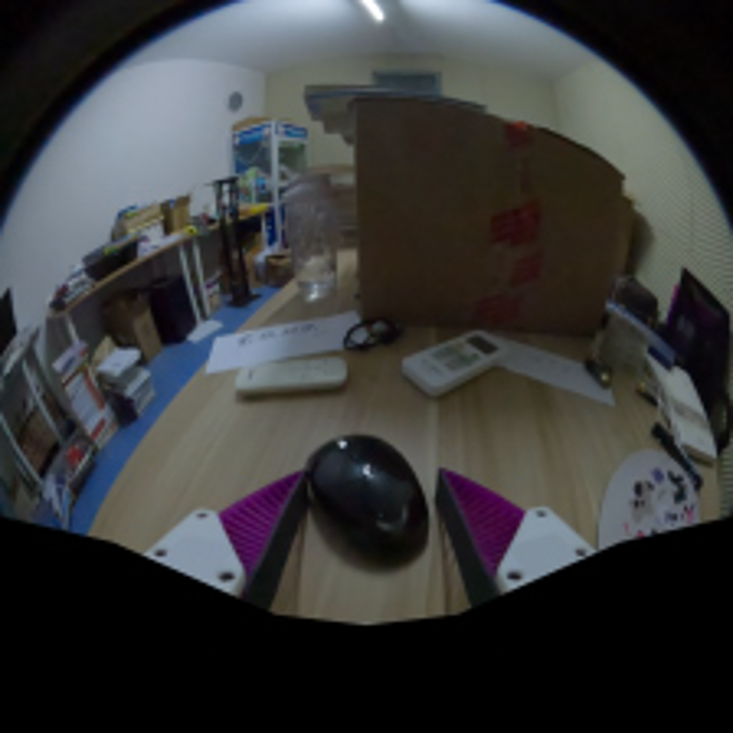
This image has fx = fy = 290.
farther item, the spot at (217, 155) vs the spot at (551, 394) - the spot at (217, 155)
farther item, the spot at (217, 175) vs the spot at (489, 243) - the spot at (217, 175)
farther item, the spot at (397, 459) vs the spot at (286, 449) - the spot at (286, 449)
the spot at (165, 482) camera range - 0.189 m
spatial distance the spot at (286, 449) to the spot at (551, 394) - 0.285 m
